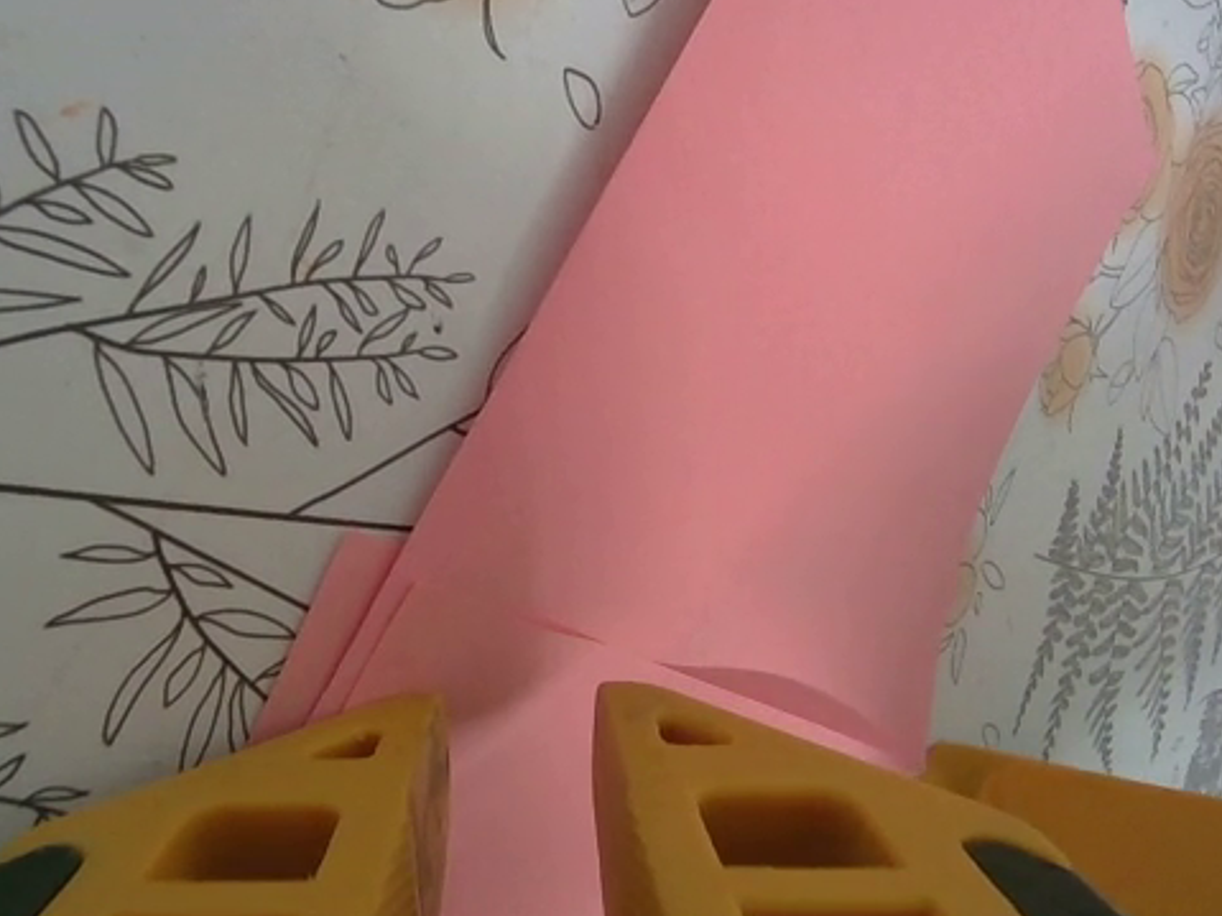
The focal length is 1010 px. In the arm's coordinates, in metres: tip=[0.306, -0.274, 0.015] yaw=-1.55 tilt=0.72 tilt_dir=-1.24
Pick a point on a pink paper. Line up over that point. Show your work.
Pink paper: pixel (725, 463)
Where the gripper would land: (490, 718)
Gap right in the picture ≈ 0.032 m
Gap up in the picture ≈ 0.018 m
Picture right, in the arm's axes = (cos(yaw), sin(yaw)) = (cos(-1.55), sin(-1.55)) = (0.021, -1.000)
Picture up, in the arm's axes = (-sin(yaw), cos(yaw)) = (1.000, 0.021)
Move = gap right × picture right + gap up × picture up = 0.032 × (0.021, -1.000) + 0.018 × (1.000, 0.021) = (0.019, -0.032) m
Target = tip + move = (0.306, -0.274) + (0.019, -0.032) = (0.325, -0.306) m
Distance to move = √(0.019² + (-0.032)²) = 0.037 m
Lined up already (within 0.02 m)? 0.037 ≥ 0.02, so no
